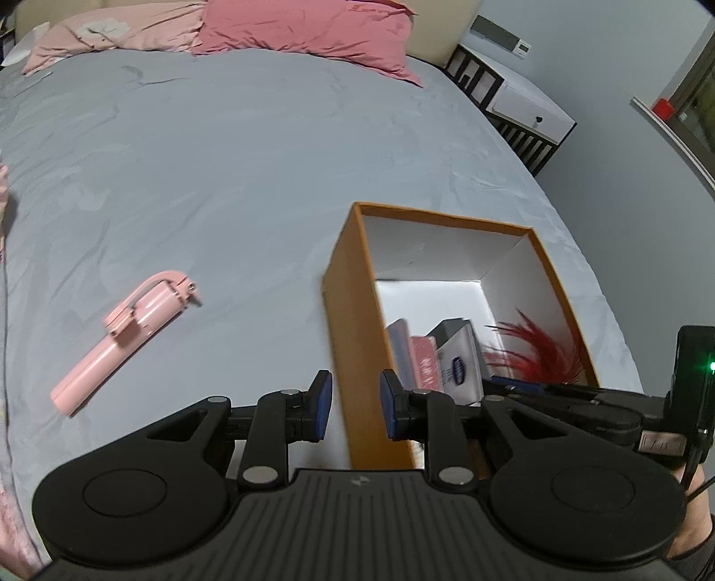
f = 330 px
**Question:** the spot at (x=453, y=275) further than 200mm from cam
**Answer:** yes

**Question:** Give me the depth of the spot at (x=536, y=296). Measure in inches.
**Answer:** From where the picture was taken, the spot at (x=536, y=296) is about 13.4in away.

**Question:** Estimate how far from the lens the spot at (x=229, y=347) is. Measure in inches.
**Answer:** In camera coordinates, the spot at (x=229, y=347) has a depth of 11.7in.

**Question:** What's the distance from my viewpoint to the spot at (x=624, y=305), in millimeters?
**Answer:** The spot at (x=624, y=305) has a depth from the camera of 1100mm.

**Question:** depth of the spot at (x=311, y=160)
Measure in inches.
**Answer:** The estimated depth of the spot at (x=311, y=160) from the camera is 19.2in.

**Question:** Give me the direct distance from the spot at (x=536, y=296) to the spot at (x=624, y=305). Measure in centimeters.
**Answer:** Measured point to point, the spot at (x=536, y=296) and the spot at (x=624, y=305) are 121.4cm apart.

